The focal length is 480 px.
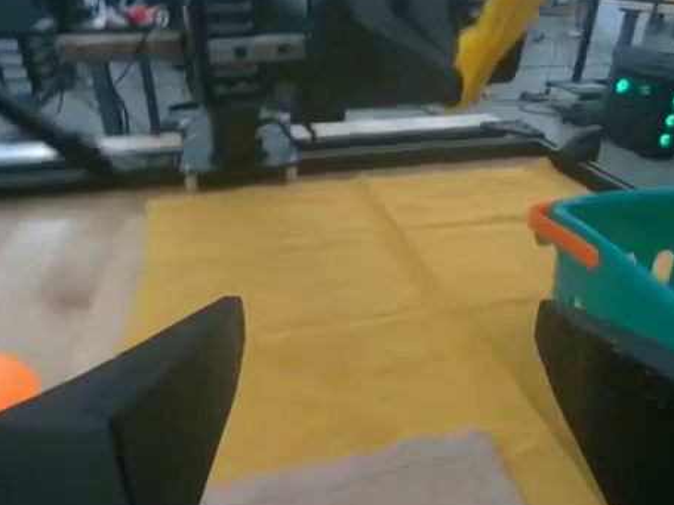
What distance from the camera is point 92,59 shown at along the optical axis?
154.4 centimetres

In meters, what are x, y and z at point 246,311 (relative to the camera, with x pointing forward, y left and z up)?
(0.331, 0.061, -0.040)

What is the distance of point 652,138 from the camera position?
2936 millimetres

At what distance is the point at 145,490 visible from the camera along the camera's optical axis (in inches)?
2.59

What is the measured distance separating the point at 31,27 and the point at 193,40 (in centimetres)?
172.3

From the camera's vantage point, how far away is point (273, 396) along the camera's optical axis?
26.7 centimetres

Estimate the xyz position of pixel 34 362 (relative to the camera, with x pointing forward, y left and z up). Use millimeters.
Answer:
(293, 182, -66)

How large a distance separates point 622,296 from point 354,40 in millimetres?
165

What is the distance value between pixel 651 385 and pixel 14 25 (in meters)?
1.969

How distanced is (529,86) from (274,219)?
411.5 cm

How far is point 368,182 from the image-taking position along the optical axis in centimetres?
51.2

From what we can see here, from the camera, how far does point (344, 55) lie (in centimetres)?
23.0

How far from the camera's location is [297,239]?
1.355 feet

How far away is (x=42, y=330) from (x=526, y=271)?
0.343 m

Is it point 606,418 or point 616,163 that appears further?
point 616,163

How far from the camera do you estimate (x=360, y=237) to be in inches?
16.30

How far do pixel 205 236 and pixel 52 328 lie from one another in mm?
140

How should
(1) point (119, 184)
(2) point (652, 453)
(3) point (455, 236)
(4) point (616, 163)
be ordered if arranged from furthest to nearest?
1. (4) point (616, 163)
2. (1) point (119, 184)
3. (3) point (455, 236)
4. (2) point (652, 453)

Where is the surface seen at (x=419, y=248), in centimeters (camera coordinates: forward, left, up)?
(39.8, -6.9, 0.4)

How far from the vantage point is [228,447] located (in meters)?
0.239

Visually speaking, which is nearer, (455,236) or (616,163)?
(455,236)

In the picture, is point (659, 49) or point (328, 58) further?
point (659, 49)

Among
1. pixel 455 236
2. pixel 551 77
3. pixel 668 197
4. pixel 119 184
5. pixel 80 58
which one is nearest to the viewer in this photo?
pixel 668 197
